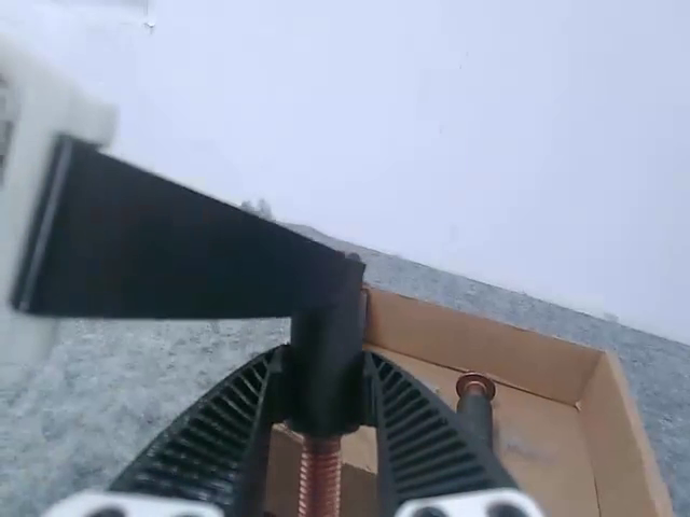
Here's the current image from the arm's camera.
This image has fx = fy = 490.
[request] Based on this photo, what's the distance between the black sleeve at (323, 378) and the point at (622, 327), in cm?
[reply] approx 33.8 cm
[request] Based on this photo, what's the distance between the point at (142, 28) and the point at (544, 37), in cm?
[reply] approx 39.0 cm
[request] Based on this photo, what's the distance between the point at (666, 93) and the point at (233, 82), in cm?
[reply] approx 36.1 cm
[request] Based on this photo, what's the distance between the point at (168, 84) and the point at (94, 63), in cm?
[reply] approx 11.0 cm
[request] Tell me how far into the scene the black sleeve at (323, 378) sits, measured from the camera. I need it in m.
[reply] 0.114 m, roughly.
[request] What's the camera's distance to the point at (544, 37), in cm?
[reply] 34.6 cm, roughly.
